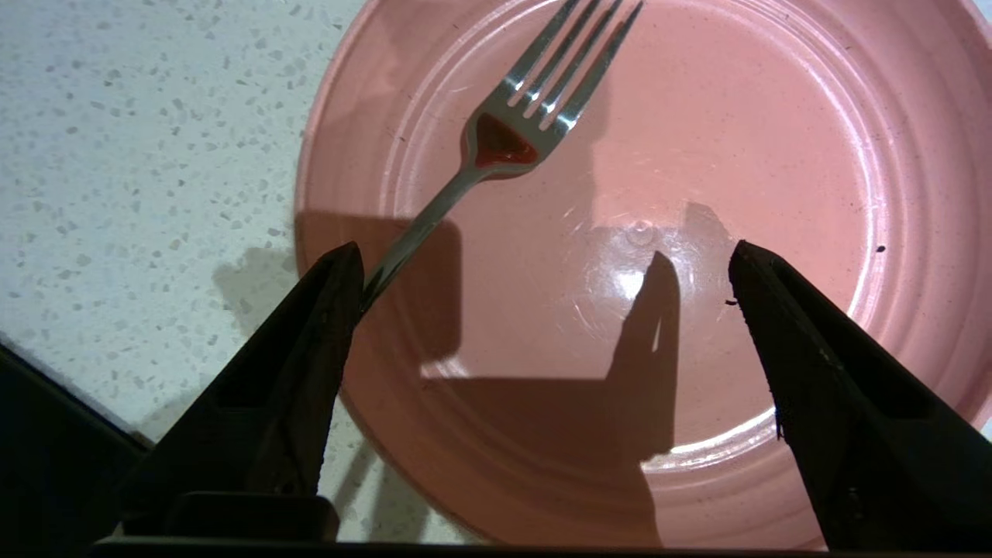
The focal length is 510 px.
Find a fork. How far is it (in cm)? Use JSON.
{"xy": [518, 125], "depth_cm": 15.1}
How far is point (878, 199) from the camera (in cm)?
15.1
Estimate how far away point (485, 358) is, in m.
0.160
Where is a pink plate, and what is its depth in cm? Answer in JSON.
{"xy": [783, 129], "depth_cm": 15.2}
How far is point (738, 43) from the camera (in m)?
0.150
